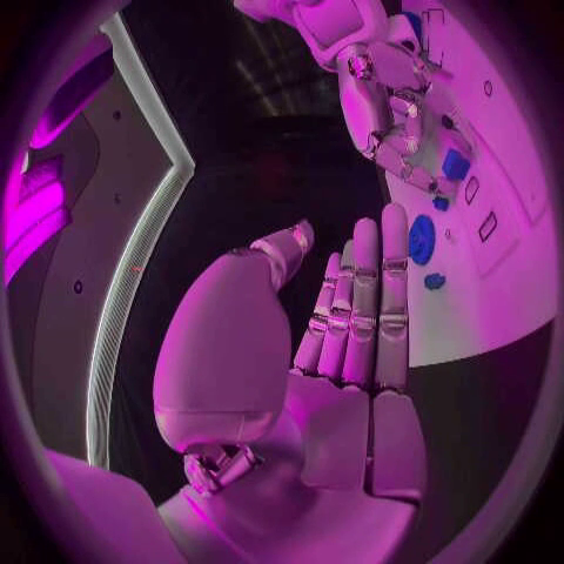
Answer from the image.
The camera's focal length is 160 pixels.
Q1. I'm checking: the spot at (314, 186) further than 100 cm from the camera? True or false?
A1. False

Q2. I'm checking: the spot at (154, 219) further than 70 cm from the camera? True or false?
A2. True

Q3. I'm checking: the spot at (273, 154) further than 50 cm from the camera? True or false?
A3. True

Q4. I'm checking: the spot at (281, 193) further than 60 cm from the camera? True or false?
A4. True

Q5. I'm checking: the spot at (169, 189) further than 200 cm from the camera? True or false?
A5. False

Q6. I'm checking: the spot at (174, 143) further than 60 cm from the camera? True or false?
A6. True

